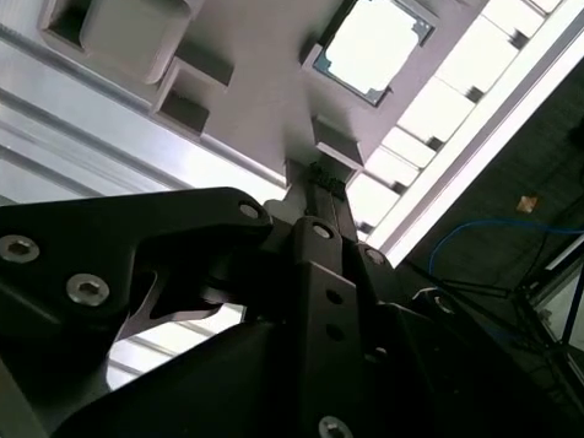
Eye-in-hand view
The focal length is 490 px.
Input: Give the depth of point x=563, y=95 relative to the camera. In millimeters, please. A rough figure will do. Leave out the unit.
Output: 1164
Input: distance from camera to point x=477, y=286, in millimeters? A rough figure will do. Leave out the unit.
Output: 1430
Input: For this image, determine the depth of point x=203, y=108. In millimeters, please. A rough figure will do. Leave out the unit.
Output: 313
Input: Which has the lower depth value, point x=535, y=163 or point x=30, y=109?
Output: point x=30, y=109
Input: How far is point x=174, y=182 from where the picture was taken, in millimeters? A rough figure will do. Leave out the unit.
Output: 348
